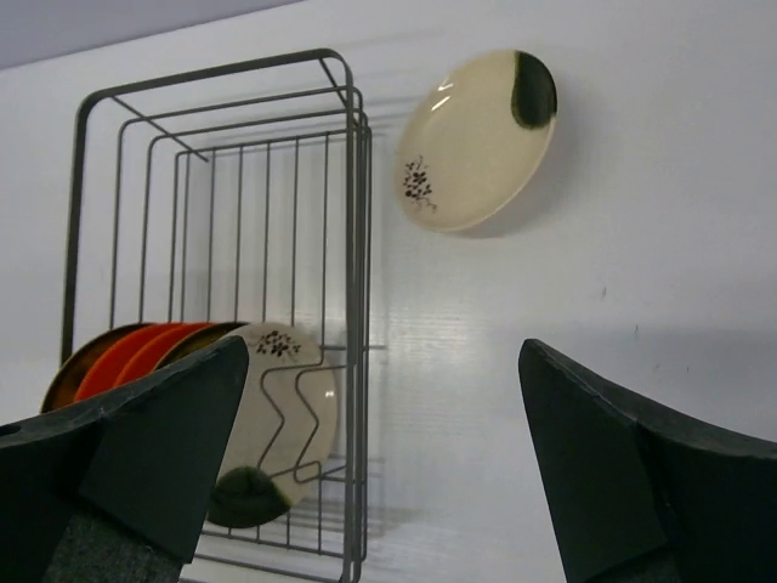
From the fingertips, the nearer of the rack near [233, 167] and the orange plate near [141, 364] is the orange plate.
